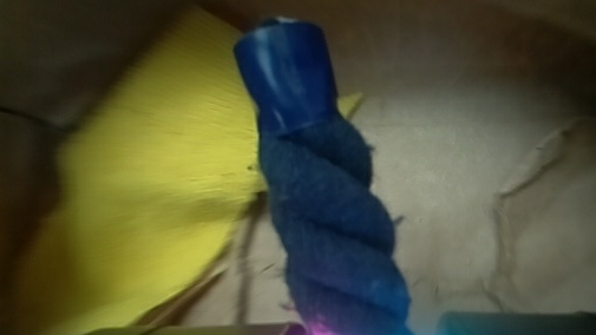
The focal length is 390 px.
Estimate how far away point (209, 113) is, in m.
0.129
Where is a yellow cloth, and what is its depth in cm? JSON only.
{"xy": [161, 177], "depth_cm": 13.4}
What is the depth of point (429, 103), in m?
0.138
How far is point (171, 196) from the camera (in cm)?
13.6
